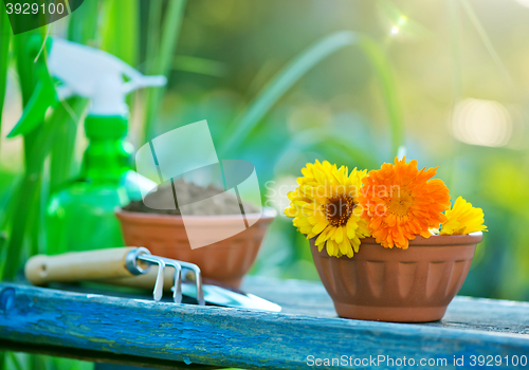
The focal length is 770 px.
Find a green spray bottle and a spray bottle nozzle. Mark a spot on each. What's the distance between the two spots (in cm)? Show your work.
Green spray bottle: at (103, 149), depth ≈ 83.4 cm
Spray bottle nozzle: at (83, 81), depth ≈ 83.5 cm
Gap across the image ≈ 7.7 cm
Depth gap = 83.5 - 83.4 = 0.1 cm
Distance = √(gap across the image² + depth gap²) = √(7.7² + 0.1²) = 7.7 cm
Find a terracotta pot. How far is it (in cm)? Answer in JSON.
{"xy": [397, 277], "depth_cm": 62.6}
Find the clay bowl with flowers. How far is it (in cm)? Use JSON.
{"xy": [385, 239], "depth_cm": 61.6}
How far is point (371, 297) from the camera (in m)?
0.636
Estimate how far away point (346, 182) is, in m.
0.638
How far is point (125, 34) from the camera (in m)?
0.936
